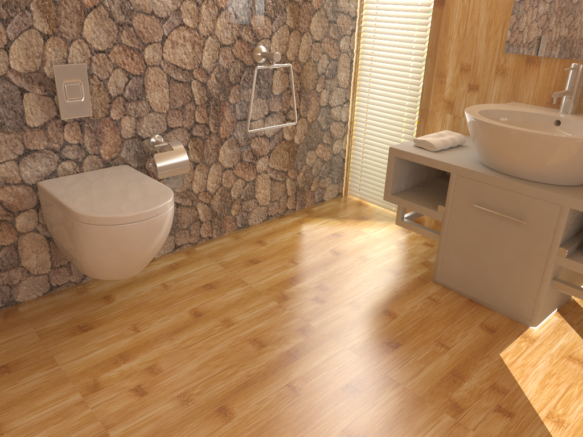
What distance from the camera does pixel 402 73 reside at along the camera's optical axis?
2.77 m

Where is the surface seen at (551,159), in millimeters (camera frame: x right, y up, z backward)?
(946, 214, -1833)

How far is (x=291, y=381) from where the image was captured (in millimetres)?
1712

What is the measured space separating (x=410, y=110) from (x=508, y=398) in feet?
5.33

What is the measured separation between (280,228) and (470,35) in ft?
4.49

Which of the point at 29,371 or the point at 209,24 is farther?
the point at 209,24

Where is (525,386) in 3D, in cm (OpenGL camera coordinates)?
(80, -57, -173)

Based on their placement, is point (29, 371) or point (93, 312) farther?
point (93, 312)

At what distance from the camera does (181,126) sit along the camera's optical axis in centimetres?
228

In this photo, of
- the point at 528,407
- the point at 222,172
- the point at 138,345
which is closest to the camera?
the point at 528,407

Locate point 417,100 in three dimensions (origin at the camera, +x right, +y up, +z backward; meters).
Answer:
(0.68, 0.64, -2.73)

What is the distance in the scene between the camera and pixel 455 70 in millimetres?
2526

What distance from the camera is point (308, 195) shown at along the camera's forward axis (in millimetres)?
3032

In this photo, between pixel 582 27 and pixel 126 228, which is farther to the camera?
pixel 582 27

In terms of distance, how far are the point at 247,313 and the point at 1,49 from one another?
1302 millimetres

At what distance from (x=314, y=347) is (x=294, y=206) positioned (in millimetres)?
1232

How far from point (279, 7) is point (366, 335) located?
159cm

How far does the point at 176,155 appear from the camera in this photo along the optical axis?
216cm

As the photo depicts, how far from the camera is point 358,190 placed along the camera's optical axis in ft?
10.6

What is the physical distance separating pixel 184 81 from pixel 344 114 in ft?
3.68

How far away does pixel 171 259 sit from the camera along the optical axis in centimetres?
246

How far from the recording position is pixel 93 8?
1.87 meters

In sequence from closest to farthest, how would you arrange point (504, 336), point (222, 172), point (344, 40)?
point (504, 336), point (222, 172), point (344, 40)
